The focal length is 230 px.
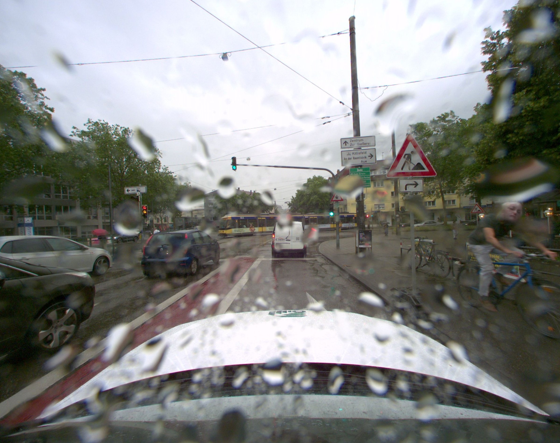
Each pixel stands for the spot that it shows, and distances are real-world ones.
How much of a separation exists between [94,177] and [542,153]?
167 feet

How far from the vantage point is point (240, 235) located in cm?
3302

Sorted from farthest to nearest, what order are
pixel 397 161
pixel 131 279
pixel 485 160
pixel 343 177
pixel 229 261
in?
pixel 485 160, pixel 343 177, pixel 229 261, pixel 131 279, pixel 397 161

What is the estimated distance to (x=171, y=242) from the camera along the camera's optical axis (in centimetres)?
702

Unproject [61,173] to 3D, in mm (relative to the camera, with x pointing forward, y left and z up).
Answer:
(34303, 32136, 6983)

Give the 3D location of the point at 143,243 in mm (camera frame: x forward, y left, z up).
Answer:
(7141, 4228, -671)

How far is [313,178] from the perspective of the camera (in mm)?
12226

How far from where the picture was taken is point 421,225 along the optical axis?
33430 mm

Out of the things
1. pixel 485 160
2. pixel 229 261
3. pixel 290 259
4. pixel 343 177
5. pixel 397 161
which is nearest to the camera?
pixel 397 161

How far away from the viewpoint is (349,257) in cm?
1011

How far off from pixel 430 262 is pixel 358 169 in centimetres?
613

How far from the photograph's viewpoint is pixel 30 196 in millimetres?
34988

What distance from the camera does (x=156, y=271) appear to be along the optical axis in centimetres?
690

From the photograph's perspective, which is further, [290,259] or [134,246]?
[290,259]

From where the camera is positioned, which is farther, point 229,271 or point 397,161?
point 229,271

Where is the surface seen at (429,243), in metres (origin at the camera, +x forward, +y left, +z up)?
(6.86, -4.57, -0.65)

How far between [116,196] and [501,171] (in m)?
55.7

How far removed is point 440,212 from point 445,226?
76.8 ft

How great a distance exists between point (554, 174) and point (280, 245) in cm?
1685

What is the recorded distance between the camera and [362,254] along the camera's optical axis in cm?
1151

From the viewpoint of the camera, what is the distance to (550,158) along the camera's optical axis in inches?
477

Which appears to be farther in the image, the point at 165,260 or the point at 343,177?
the point at 343,177

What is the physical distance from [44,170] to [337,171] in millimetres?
42310
